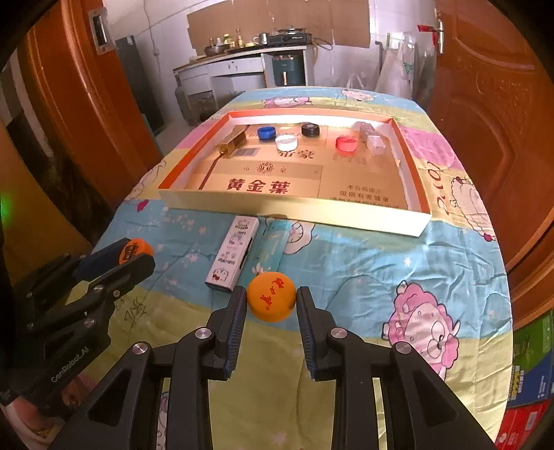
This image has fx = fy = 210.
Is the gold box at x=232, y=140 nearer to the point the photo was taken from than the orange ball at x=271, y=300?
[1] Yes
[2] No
[2]
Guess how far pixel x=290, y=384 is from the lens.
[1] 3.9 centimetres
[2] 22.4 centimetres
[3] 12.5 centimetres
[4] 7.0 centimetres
[3]
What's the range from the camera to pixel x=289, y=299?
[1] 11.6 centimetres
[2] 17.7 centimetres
[1]
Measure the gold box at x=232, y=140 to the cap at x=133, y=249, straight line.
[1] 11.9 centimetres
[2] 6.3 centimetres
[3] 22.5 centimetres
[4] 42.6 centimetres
[3]
